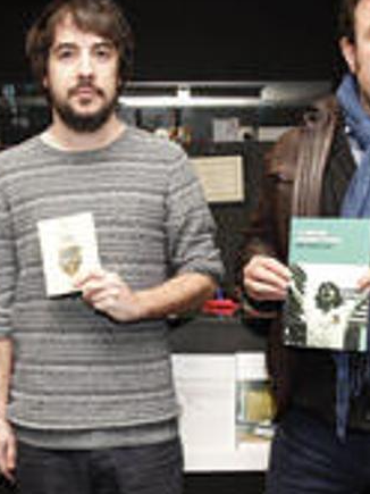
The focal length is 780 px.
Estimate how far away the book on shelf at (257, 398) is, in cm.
233.6
